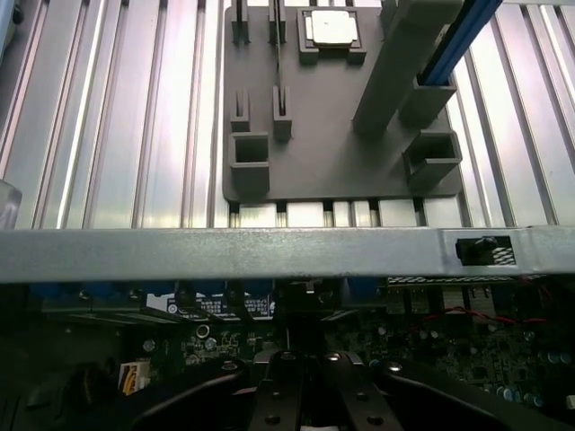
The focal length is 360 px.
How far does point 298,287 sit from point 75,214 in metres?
0.230

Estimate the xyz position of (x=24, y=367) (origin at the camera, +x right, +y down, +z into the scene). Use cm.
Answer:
(-10.8, 6.1, 14.5)

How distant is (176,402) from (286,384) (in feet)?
0.092

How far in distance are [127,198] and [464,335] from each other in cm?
28.3

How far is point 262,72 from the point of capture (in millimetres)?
340

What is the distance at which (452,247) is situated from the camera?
4.59 inches

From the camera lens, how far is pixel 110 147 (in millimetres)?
312

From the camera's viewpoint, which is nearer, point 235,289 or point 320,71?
point 235,289

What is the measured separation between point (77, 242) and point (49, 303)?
5.3cm

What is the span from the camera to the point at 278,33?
0.344m

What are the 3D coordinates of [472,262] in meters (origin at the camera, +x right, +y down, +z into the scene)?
(0.061, 0.014, 0.115)

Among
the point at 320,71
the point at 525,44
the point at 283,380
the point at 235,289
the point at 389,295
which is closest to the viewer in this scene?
the point at 283,380

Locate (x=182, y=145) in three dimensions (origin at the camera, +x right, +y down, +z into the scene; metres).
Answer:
(-0.093, -0.067, 0.316)

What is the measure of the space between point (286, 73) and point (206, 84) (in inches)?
3.07

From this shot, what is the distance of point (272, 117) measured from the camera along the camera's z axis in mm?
322

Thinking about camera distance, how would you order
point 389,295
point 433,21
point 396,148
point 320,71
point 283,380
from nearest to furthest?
1. point 283,380
2. point 433,21
3. point 389,295
4. point 396,148
5. point 320,71

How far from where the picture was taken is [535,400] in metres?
0.239

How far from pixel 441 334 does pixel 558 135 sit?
0.800 ft

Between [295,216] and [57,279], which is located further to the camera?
[295,216]

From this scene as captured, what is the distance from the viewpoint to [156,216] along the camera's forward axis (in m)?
0.291

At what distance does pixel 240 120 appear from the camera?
29.1 centimetres

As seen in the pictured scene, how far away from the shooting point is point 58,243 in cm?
10.9

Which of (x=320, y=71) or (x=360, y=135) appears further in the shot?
(x=320, y=71)
